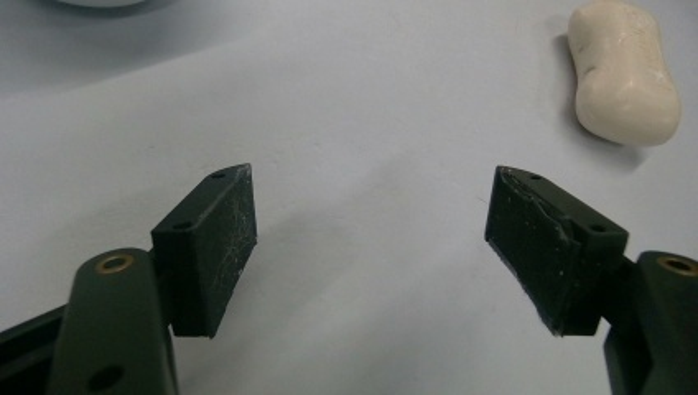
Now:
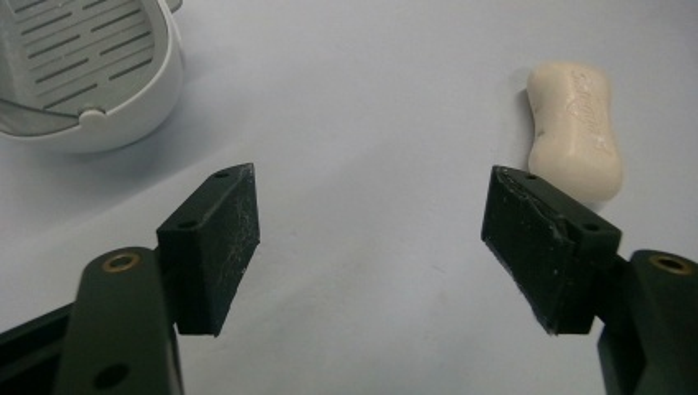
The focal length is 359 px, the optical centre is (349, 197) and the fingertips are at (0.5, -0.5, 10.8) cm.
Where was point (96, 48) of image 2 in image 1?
out of view
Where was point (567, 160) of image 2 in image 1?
[625, 93]
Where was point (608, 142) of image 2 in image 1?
[666, 78]
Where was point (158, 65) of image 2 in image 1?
out of view
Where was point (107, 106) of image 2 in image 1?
out of view
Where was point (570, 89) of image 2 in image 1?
[623, 25]
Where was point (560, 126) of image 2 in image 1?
[615, 60]
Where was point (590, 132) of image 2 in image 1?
[648, 67]
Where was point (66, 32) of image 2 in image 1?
out of view
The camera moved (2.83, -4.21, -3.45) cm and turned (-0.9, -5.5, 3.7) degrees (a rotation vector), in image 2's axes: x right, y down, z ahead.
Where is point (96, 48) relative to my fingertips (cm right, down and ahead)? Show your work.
In image 1: out of view, so can't triangulate
Estimated depth ≈ 16.8 cm
Right of the camera ≈ -12.0 cm
Down from the camera ≈ -7.1 cm
From the fingertips = (right, down, depth) - fingertips = (-12.0, -7.1, 16.8) - (0.5, -0.5, 10.8) = (-12.5, -6.6, 6.0) cm
Between the fingers? no
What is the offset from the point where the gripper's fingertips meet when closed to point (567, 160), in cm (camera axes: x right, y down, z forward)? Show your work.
In image 1: (625, 93)
Lens distortion: small
Corrected for the turn = (625, 93) rotated by (0.9, 5.5, -3.7) degrees = (678, 57)
Shift in x = 678 - 567 = 111 px
Pixels from centre = 678 - 349 = 329 px
Depth = (focal length * move right - pixels from centre * move ahead) / shift = (359 * 2.83 - 329 * (-3.45)) / 111 = (1015.97 - (-1135.05)) / 111 = 2151.02 / 111 = 19.4 cm
Right of the camera ≈ 11.9 cm
Down from the camera ≈ -2.1 cm
From the fingertips = (right, down, depth) - fingertips = (11.9, -2.1, 19.4) - (0.5, -0.5, 10.8) = (11.4, -1.6, 8.6) cm
Between the fingers? no
